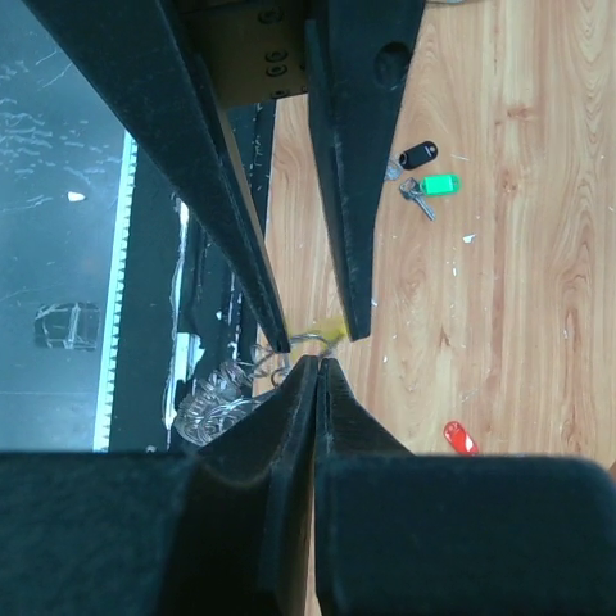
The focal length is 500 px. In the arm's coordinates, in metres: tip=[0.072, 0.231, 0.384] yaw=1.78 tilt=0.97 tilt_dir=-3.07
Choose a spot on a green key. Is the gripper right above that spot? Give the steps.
Green key: pixel (434, 185)
Going straight down, the gripper lands at: (261, 356)
Gap right in the image ≈ 0.187 m
Gap up in the image ≈ 0.190 m
Image right, in the arm's axes = (cos(yaw), sin(yaw)) = (cos(1.78), sin(1.78)) = (-0.208, 0.978)
Image up, in the arm's axes = (-sin(yaw), cos(yaw)) = (-0.978, -0.208)
Move = gap right × image right + gap up × image up = 0.187 × (-0.208, 0.978) + 0.190 × (-0.978, -0.208) = (-0.225, 0.143) m
Goal = tip + move = (0.072, 0.231) + (-0.225, 0.143) = (-0.153, 0.374) m
Distance to move = √((-0.225)² + 0.143²) = 0.267 m
Lined up (within 0.02 m)? 0.267 ≥ 0.02, so no
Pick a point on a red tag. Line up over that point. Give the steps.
Red tag: pixel (456, 435)
Going straight down, the gripper lands at: (261, 356)
Gap right in the image ≈ 0.210 m
Gap up in the image ≈ -0.085 m
Image right, in the arm's axes = (cos(yaw), sin(yaw)) = (cos(1.78), sin(1.78)) = (-0.208, 0.978)
Image up, in the arm's axes = (-sin(yaw), cos(yaw)) = (-0.978, -0.208)
Move = gap right × image right + gap up × image up = 0.210 × (-0.208, 0.978) + (-0.085) × (-0.978, -0.208) = (0.039, 0.223) m
Goal = tip + move = (0.072, 0.231) + (0.039, 0.223) = (0.111, 0.454) m
Distance to move = √(0.039² + 0.223²) = 0.226 m
Already lined up (within 0.02 m)? 0.226 ≥ 0.02, so no
